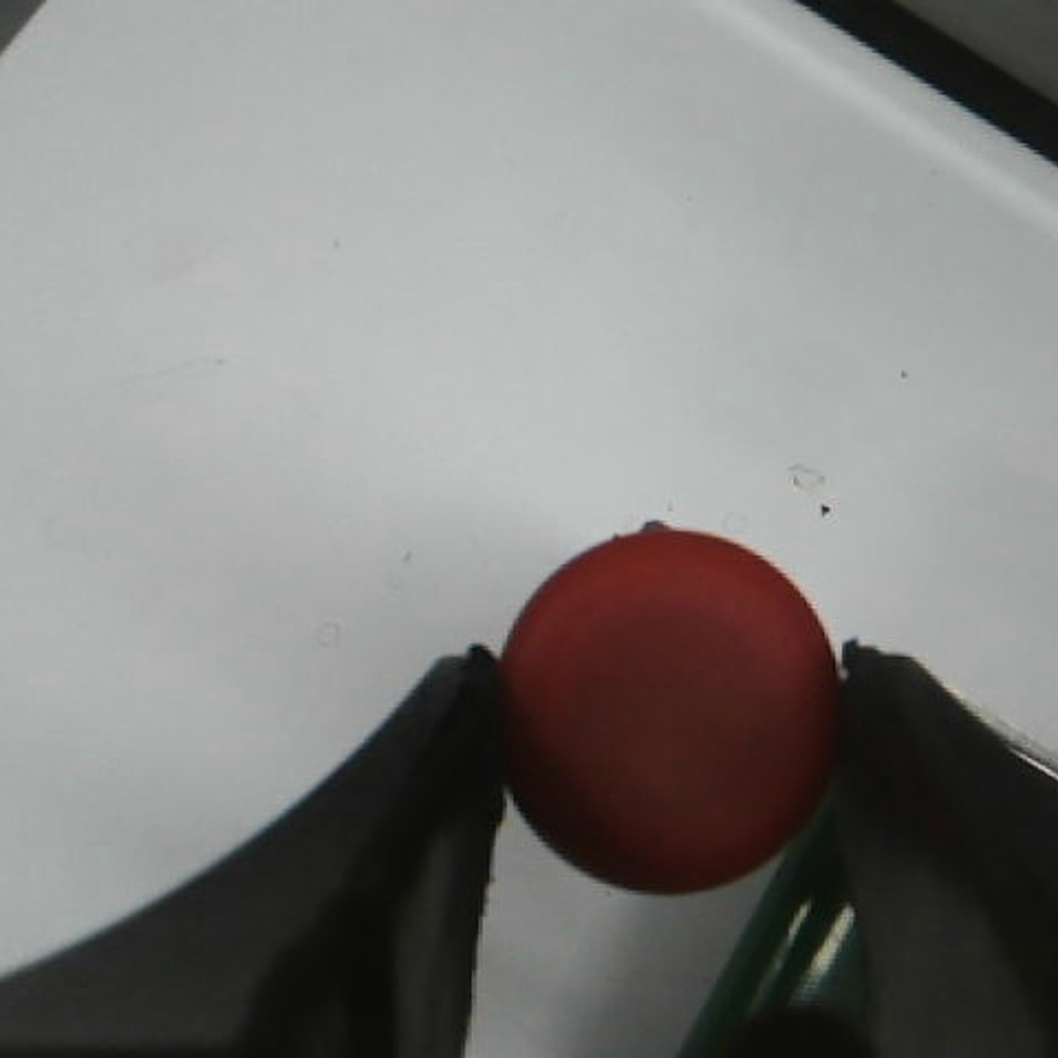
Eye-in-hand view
What's the minimum gripper opening that fits around the red button? Answer in millimetres. Just the number.
36
